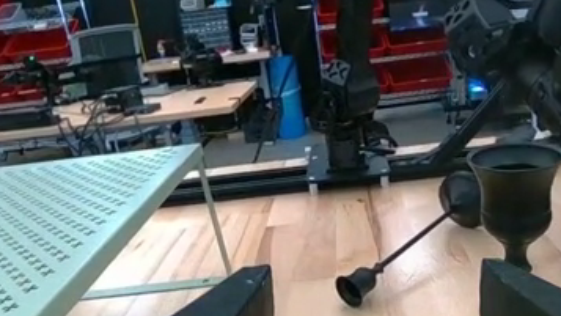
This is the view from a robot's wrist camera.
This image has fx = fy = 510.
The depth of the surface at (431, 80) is 4286mm.
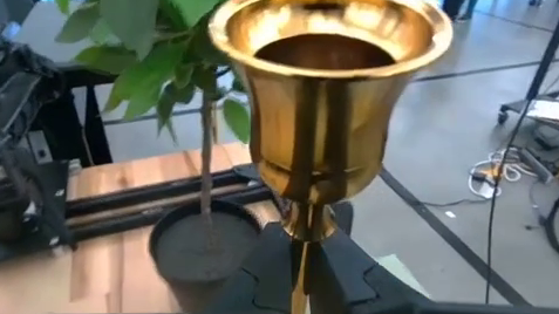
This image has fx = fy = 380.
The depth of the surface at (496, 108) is 2860mm.
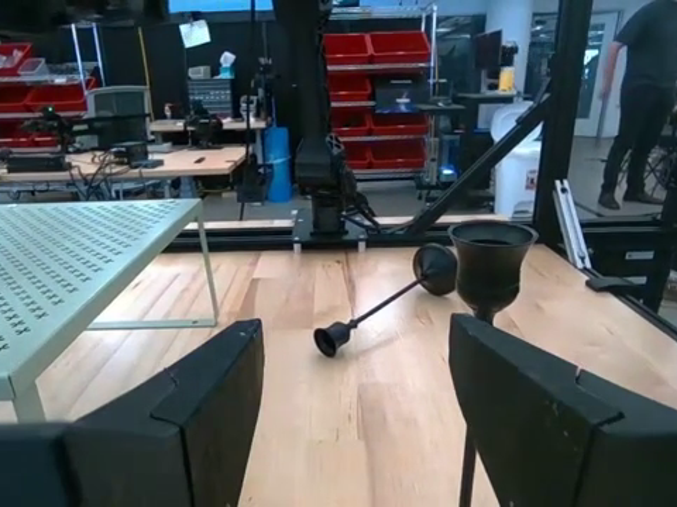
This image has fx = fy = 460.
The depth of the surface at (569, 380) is 73mm.
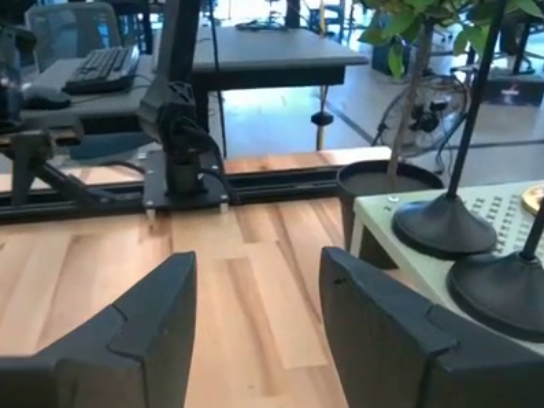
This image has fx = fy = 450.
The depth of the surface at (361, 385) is 87mm.
